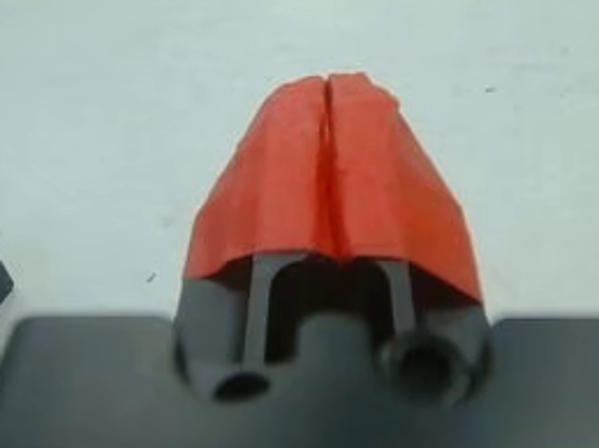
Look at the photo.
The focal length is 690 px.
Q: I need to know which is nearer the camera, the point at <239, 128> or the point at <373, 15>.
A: point at <239, 128>
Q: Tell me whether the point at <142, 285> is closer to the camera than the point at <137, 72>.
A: yep
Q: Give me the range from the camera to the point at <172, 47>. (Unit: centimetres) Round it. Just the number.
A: 30
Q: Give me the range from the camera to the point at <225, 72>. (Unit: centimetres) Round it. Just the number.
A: 28
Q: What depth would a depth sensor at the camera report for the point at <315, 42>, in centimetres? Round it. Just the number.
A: 29
